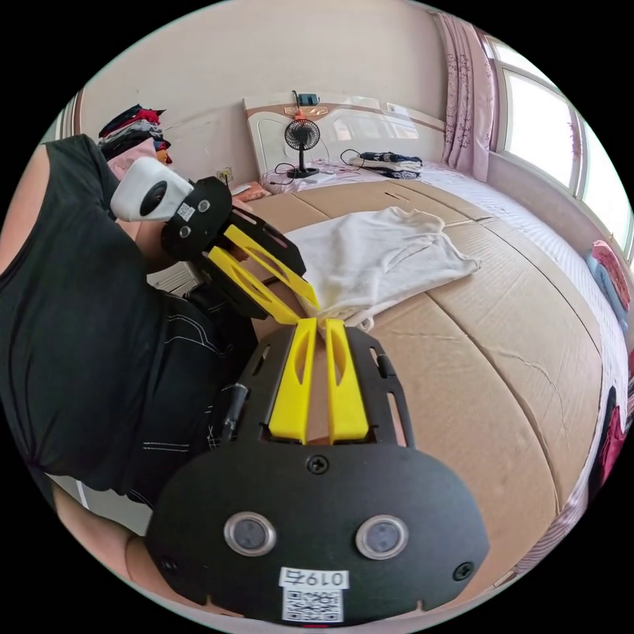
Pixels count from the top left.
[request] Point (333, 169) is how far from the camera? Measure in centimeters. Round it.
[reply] 123 centimeters
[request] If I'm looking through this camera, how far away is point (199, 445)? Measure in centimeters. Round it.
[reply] 26 centimeters
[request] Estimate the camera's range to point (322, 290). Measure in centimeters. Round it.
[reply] 38 centimeters
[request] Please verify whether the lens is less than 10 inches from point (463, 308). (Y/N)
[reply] N
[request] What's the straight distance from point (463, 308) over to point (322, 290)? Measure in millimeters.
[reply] 313 millimeters
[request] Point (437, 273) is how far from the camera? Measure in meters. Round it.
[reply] 0.36 meters
